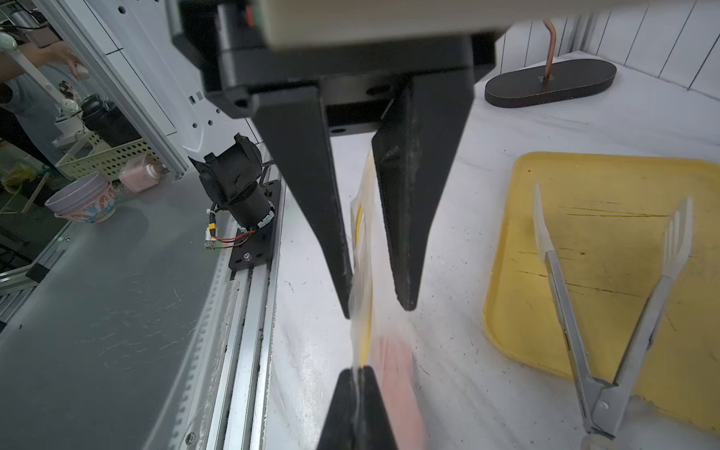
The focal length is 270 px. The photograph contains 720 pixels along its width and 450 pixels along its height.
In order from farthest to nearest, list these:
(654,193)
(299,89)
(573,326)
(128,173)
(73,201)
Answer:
(128,173) → (73,201) → (654,193) → (573,326) → (299,89)

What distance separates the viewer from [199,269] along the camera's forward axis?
0.439m

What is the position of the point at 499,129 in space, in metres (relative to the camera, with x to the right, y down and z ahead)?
(0.253, -0.161, 0.499)

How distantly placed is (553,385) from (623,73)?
1.949ft

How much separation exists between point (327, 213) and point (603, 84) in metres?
0.636

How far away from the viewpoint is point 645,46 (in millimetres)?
520

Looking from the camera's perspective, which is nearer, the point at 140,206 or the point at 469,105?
the point at 469,105

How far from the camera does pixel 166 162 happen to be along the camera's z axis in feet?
2.258

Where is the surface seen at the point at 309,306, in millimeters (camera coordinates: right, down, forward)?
(-65, 97, 345)

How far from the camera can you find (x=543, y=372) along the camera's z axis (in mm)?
242

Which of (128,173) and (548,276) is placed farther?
(128,173)

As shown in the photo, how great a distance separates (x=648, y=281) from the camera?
27.0cm

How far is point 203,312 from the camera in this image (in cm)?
37.7

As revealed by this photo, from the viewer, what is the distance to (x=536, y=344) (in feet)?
0.839

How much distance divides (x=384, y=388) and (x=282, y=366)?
0.117 m

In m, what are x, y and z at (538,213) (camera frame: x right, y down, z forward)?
(0.200, -0.012, 0.306)

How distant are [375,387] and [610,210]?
0.390 metres

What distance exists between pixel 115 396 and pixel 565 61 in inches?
36.13

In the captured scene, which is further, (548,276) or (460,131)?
(548,276)

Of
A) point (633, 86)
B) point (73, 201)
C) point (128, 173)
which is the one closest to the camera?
point (633, 86)

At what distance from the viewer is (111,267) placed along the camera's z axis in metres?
0.498

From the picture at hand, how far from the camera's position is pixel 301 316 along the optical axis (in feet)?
1.108

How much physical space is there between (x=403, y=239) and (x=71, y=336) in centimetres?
56.4
